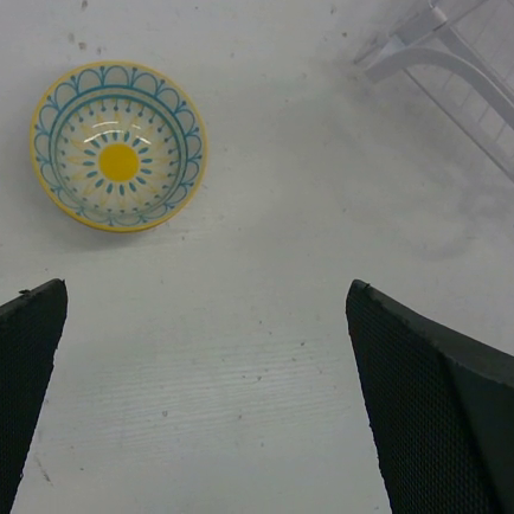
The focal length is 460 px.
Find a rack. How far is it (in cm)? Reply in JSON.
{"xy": [496, 40], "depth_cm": 54.2}
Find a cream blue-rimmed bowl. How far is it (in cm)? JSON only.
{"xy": [117, 135], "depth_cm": 36.5}
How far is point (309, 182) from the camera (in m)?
0.441
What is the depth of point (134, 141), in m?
0.368
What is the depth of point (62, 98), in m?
0.321
